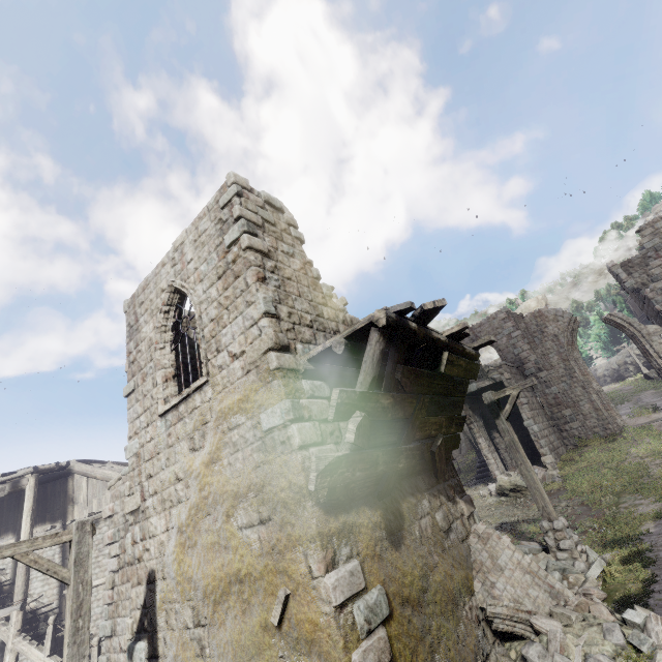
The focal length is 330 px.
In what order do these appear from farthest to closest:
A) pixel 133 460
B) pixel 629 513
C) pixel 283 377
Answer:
pixel 629 513, pixel 133 460, pixel 283 377

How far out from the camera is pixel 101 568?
15781mm

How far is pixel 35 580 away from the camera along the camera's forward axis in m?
15.9

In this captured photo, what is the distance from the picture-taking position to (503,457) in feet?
74.8

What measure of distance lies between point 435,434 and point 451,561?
97.6 inches

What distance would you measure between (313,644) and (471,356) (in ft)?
22.0

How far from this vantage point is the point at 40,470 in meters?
16.4

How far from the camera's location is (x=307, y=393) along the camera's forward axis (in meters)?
5.96

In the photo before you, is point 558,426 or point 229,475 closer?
point 229,475

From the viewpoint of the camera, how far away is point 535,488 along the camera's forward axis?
899 centimetres

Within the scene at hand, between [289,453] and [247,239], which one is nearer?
[289,453]

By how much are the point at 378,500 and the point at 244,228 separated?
604cm

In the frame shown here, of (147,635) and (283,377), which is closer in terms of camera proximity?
(283,377)

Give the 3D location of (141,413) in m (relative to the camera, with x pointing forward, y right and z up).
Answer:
(8.71, -5.00, -2.16)

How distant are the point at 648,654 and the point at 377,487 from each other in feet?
15.4

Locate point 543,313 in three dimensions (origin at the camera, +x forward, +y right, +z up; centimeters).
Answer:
(2447, 1571, 126)

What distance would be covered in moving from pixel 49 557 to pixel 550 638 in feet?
70.0

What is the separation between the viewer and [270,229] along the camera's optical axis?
806 centimetres

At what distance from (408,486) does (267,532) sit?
10.3 ft

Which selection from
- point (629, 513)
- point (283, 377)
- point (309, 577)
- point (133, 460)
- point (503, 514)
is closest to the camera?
point (309, 577)

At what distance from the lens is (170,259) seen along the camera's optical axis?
366 inches

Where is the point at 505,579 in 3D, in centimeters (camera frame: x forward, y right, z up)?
(712, 375, -535)

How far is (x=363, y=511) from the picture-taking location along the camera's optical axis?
557 cm
